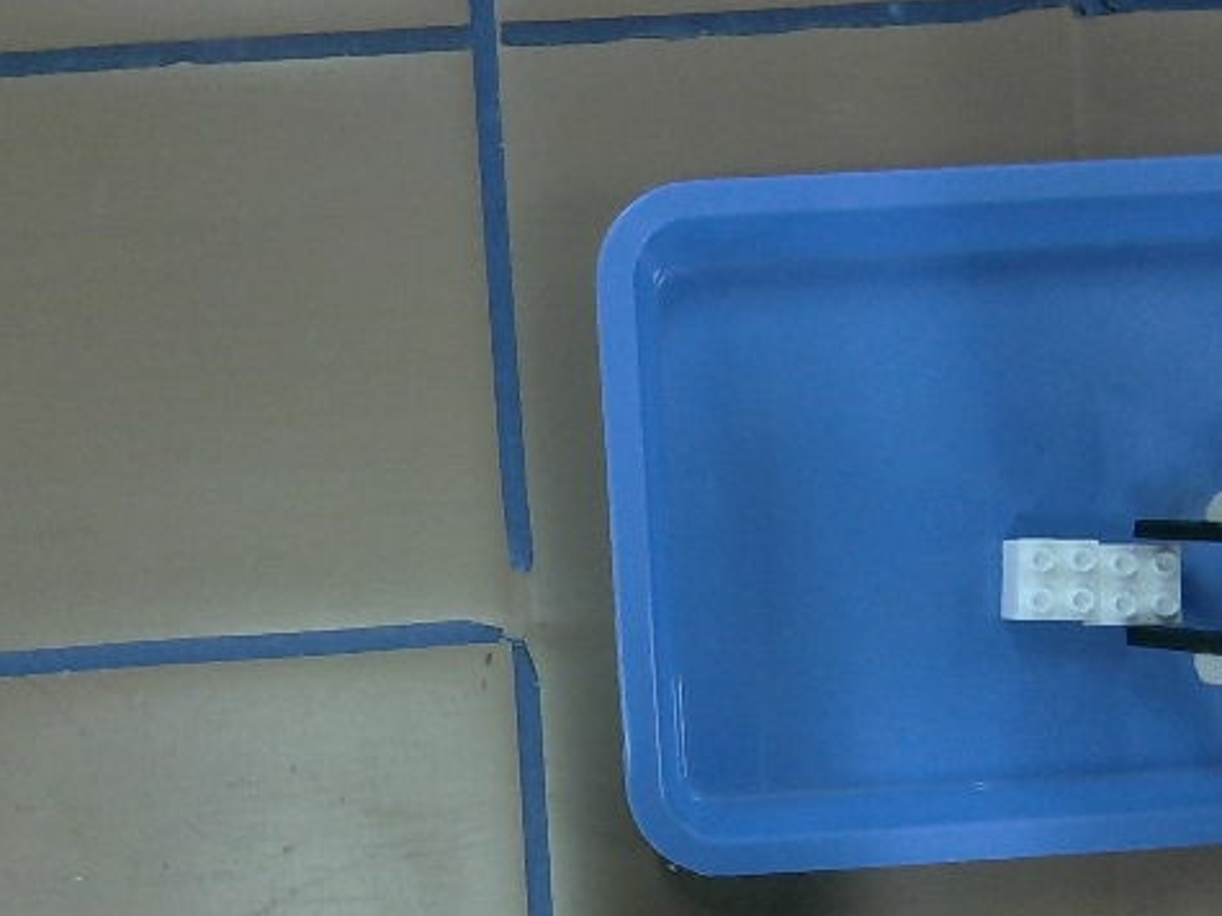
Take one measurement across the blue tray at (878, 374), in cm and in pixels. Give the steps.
Actual size ~ 26.5 cm
Edge pixels: (1013, 169), (1046, 852)
Size in the image = sqrt((1046 - 1013)**2 + (852 - 169)**2) = 684 px
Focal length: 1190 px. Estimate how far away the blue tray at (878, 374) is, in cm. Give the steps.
Distance from the camera = focal length * actual size / size in the image = 1190 * 26.5 / 684 = 46.1 cm
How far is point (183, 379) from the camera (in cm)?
48.8
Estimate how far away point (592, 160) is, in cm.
49.0
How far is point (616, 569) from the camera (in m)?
0.46
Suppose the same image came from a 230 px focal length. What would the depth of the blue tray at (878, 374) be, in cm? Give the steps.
Distance from the camera = focal length * actual size / size in the image = 230 * 26.5 / 684 = 8.9 cm
